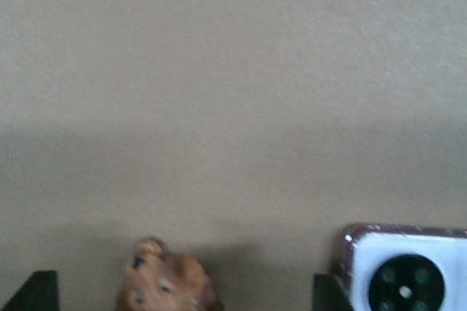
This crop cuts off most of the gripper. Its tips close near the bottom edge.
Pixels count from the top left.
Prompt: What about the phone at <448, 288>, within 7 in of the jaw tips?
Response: yes

